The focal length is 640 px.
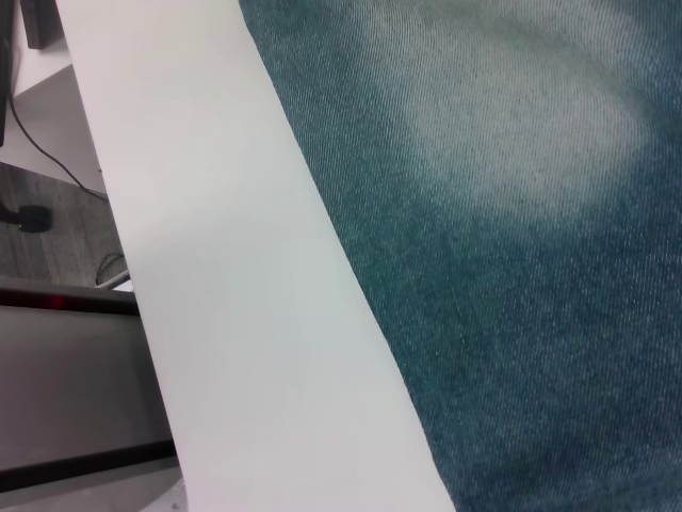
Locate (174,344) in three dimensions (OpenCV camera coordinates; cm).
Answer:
(-7.1, 3.5, 26.4)

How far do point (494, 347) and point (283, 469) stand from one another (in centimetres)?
9.0

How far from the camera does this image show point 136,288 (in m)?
0.276

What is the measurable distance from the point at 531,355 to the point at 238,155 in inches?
5.45

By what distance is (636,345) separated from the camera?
0.191 m

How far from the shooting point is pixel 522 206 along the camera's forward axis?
0.686ft

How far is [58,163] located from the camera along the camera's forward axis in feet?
2.386

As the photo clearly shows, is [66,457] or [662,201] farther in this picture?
[66,457]

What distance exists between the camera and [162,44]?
28.7 centimetres

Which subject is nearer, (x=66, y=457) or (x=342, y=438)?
(x=342, y=438)

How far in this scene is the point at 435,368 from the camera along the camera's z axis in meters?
0.214

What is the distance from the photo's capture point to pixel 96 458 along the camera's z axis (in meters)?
0.538

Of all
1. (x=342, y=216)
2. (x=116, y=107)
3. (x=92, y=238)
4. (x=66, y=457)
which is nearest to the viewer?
(x=342, y=216)

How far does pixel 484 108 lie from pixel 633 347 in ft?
0.295

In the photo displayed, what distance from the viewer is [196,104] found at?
0.902ft

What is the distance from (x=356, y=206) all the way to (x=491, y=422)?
8.8 cm

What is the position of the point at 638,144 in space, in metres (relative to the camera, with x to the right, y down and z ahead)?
(0.088, -0.034, 0.197)

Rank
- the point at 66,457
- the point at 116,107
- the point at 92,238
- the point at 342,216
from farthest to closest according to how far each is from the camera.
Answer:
the point at 92,238, the point at 66,457, the point at 116,107, the point at 342,216

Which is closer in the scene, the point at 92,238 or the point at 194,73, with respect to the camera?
the point at 194,73

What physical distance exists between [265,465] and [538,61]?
0.559 feet

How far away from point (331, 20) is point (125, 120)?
0.354 ft

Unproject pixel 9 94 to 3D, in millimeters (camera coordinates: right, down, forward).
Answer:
(-321, -155, 619)

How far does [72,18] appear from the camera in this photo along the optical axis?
0.315m
